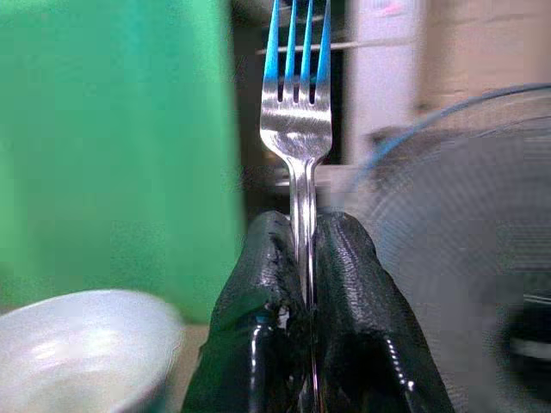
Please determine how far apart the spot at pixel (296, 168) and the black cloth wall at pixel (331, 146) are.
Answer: This photo doesn't show any black cloth wall.
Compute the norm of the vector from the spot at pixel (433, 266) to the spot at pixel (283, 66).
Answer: ~23.6 centimeters
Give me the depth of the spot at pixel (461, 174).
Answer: Depth: 27.9 centimeters.
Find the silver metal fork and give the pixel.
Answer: (296, 120)
